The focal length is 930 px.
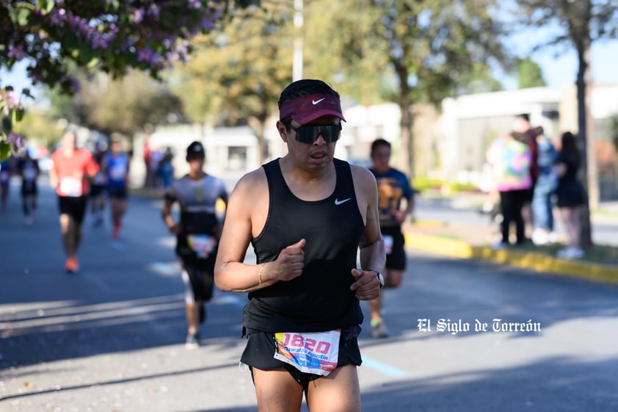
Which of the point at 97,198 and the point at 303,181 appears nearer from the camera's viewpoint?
the point at 303,181

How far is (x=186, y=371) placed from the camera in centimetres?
745

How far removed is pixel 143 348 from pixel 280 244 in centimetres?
508

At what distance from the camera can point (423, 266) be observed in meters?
14.3

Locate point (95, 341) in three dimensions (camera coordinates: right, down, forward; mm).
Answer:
(-1986, 1258, 8703)

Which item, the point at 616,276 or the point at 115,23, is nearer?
the point at 115,23

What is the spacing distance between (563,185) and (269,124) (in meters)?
39.5

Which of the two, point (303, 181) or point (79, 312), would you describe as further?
point (79, 312)

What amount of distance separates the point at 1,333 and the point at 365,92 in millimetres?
21760

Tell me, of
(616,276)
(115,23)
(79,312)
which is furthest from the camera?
(616,276)

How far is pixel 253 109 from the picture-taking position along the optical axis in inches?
1672

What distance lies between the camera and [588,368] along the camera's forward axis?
24.2ft

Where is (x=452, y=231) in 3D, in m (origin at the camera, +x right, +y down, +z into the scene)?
(2.87, 0.51, 18.72)

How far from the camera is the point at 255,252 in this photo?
3836 mm

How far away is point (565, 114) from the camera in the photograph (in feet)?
149

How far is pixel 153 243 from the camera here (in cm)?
1781

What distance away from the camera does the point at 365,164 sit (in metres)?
38.1

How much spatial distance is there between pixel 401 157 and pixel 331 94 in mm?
18948

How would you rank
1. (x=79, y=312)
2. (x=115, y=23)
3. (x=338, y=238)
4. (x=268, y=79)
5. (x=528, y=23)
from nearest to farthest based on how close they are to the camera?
(x=338, y=238)
(x=115, y=23)
(x=79, y=312)
(x=528, y=23)
(x=268, y=79)

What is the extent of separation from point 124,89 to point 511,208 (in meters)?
37.0

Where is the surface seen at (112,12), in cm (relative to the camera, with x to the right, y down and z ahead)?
(-161, -158, 765)

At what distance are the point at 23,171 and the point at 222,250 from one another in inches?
787

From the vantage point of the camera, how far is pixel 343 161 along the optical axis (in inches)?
150
